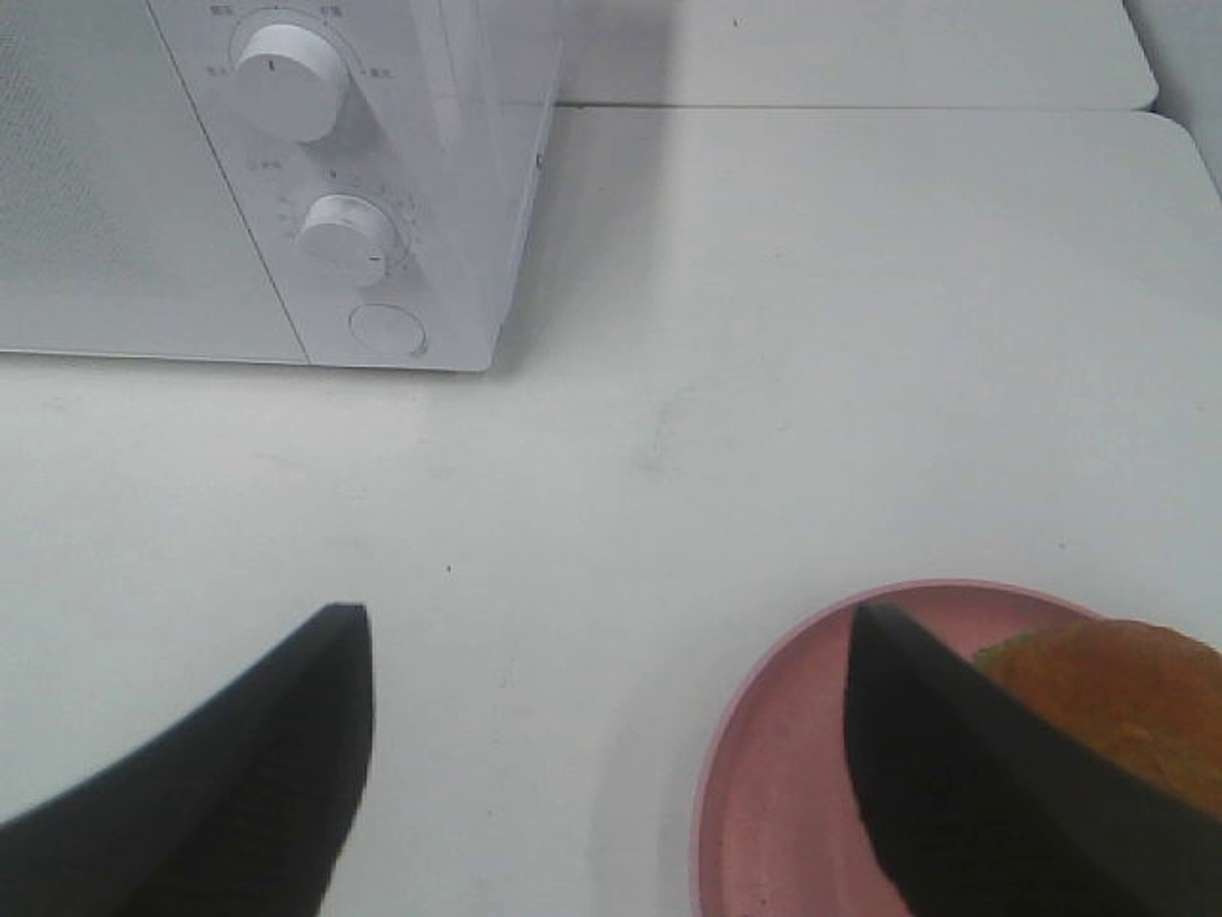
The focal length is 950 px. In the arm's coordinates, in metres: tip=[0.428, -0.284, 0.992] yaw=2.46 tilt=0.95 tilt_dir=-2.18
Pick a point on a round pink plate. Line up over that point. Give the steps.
Round pink plate: pixel (783, 791)
Where the gripper would land: (669, 915)
Error right in the image ≈ 0.044 m
Error up in the image ≈ 0.040 m
Image right, in the arm's axes = (cos(yaw), sin(yaw)) = (cos(2.46), sin(2.46)) = (-0.777, 0.630)
Image up, in the arm's axes = (-sin(yaw), cos(yaw)) = (-0.630, -0.777)
Move = error right × image right + error up × image up = 0.044 × (-0.777, 0.630) + 0.040 × (-0.630, -0.777) = (-0.059, -0.003) m
Target = tip + move = (0.428, -0.284) + (-0.059, -0.003) = (0.369, -0.287) m
Distance to move = √((-0.059)² + (-0.003)²) = 0.059 m
Lined up before the move (within 0.02 m)? 0.059 ≥ 0.02, so no
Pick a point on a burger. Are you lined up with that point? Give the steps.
Burger: pixel (1127, 705)
Where the gripper would land: (669, 915)
Error right in the image ≈ 0.131 m
Error up in the image ≈ 0.039 m
Image right, in the arm's axes = (cos(yaw), sin(yaw)) = (cos(2.46), sin(2.46)) = (-0.777, 0.630)
Image up, in the arm's axes = (-sin(yaw), cos(yaw)) = (-0.630, -0.777)
Move = error right × image right + error up × image up = 0.131 × (-0.777, 0.630) + 0.039 × (-0.630, -0.777) = (-0.126, 0.052) m
Target = tip + move = (0.428, -0.284) + (-0.126, 0.052) = (0.302, -0.232) m
Distance to move = √((-0.126)² + 0.052²) = 0.136 m
Lined up (within 0.02 m)? 0.136 ≥ 0.02, so no
